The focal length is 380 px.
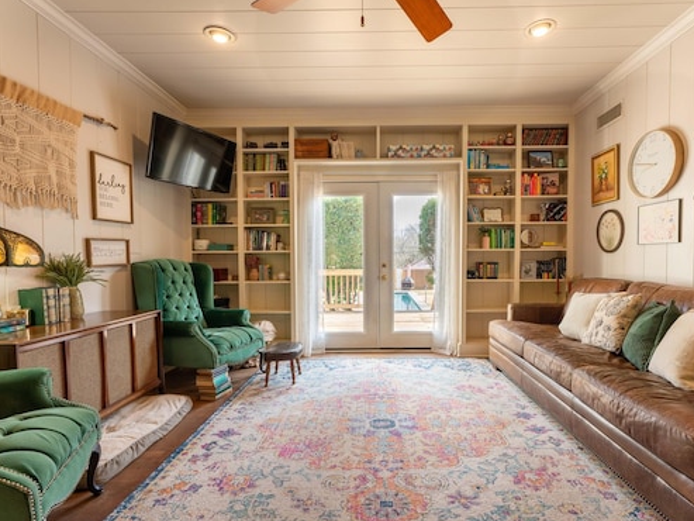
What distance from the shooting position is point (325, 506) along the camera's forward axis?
1703 millimetres

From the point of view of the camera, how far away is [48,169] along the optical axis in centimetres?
264

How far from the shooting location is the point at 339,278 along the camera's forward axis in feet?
14.9

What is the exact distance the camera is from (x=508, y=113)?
159 inches

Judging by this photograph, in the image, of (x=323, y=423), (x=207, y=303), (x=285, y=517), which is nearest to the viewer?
(x=285, y=517)

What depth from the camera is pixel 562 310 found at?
3454 mm

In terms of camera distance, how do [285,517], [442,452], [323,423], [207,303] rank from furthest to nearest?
[207,303] > [323,423] > [442,452] > [285,517]

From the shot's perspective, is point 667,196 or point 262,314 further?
point 262,314

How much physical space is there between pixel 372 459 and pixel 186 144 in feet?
10.3

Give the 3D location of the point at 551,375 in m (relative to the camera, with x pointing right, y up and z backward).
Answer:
(1.37, -0.77, -2.37)

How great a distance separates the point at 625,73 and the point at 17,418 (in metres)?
4.61

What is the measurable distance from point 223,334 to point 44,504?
1.96 m

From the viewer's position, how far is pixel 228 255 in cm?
467

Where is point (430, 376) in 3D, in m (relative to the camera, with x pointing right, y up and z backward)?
(0.79, -1.09, -3.43)

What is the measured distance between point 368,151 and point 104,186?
260 centimetres

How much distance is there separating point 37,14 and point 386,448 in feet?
11.3

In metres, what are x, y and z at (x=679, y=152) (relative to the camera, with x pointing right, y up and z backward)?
(2.41, 0.78, -2.53)

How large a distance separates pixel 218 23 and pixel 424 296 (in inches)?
127

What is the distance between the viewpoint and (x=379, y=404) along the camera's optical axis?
2.81 metres

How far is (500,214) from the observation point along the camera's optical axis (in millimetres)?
4195

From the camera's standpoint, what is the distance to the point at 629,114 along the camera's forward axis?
10.1 ft

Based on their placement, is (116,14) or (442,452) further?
(116,14)

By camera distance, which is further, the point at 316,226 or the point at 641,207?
the point at 316,226
